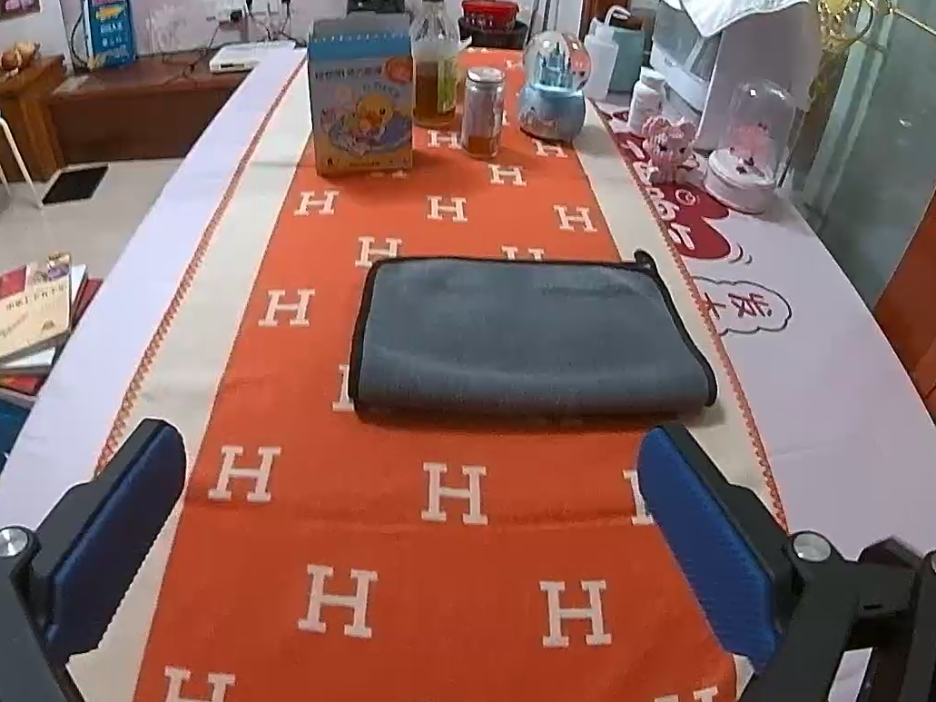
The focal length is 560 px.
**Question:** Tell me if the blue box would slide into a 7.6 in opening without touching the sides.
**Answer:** yes

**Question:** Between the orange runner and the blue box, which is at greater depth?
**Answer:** the blue box

